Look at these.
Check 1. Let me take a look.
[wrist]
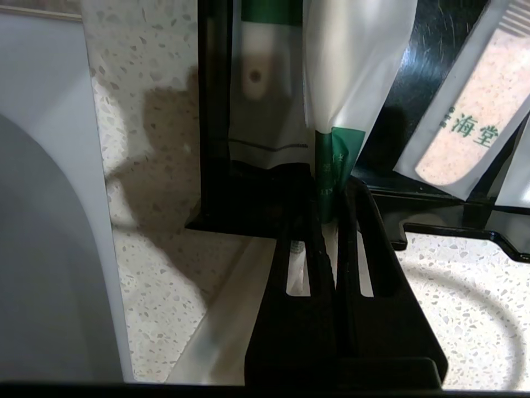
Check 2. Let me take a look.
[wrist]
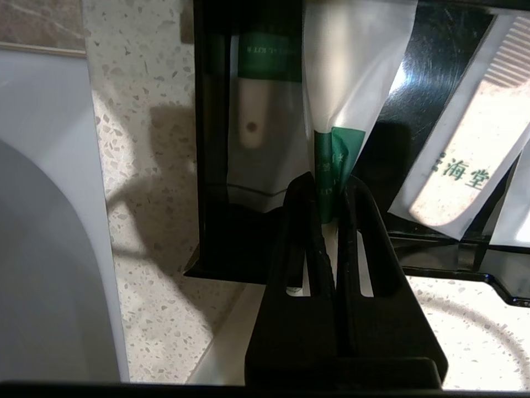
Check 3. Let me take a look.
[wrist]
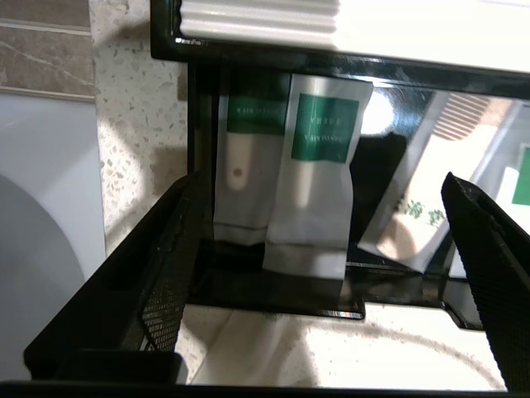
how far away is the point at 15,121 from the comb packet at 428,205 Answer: 18.6 inches.
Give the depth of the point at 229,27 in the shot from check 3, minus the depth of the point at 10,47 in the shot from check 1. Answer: -11.4 inches.
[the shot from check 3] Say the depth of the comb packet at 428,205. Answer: 6.7 inches.
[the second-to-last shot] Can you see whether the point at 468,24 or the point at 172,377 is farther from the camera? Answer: The point at 172,377.
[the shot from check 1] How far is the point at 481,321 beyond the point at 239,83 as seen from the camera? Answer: 2.8 inches.
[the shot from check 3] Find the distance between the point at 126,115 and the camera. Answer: 7.7 inches.
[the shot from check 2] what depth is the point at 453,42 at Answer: 5.2 inches.
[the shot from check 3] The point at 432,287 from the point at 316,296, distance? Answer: 2.4 inches.
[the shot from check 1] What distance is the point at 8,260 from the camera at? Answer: 40.9 inches.
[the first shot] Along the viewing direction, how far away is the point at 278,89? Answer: 5.7 inches.
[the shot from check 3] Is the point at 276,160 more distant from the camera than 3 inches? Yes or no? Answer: Yes.
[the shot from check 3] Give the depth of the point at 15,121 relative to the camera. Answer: 17.6 inches.
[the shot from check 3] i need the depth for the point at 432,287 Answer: 6.9 inches.
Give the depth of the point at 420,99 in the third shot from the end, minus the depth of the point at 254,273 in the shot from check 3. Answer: -1.6 inches.
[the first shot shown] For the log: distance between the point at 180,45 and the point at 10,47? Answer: 13.5 inches.
